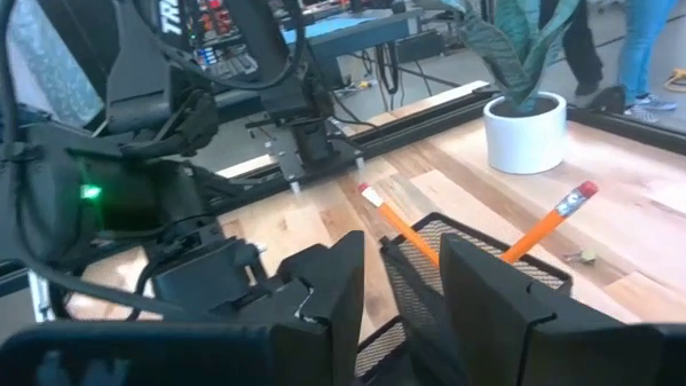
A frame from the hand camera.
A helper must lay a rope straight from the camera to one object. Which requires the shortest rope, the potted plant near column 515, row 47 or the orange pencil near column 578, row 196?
The orange pencil
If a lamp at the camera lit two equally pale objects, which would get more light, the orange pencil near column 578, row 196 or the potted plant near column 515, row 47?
The orange pencil
